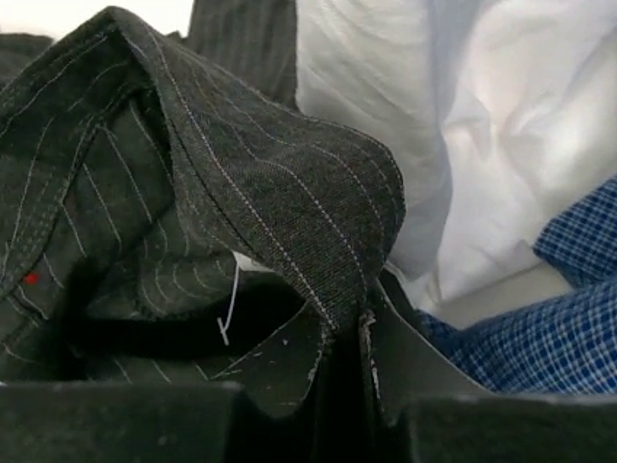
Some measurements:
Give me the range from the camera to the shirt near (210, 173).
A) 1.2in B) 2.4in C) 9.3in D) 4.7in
D
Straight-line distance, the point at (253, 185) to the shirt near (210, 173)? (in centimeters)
1.3cm.
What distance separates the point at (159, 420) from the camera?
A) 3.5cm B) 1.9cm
A
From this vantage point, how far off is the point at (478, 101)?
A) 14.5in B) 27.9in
A
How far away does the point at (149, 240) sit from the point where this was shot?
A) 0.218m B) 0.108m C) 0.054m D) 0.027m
A
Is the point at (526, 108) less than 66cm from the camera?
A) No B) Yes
B
